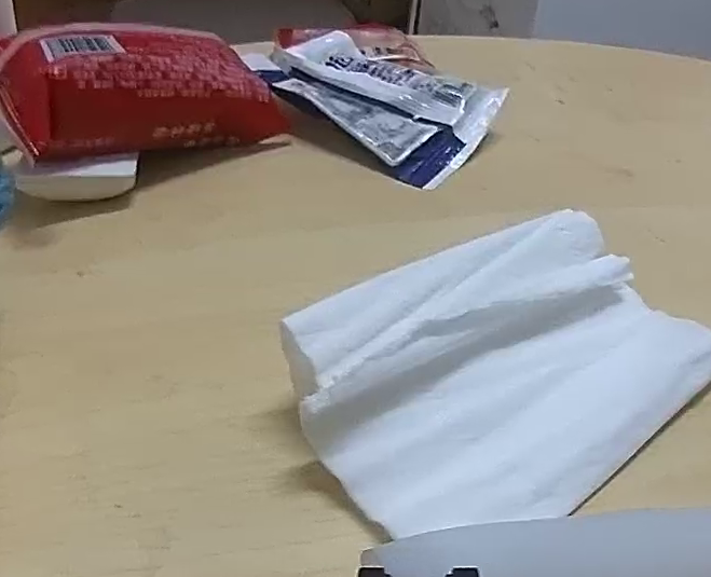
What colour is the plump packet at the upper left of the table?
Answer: Red
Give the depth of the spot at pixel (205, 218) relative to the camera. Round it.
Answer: 24cm
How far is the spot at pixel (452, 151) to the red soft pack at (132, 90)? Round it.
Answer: 13cm
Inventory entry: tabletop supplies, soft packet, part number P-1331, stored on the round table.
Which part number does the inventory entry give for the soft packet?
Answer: P-1331
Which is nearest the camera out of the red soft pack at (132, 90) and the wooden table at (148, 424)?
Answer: the wooden table
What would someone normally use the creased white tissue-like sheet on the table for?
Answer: Wiping things clean
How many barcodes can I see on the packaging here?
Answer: One
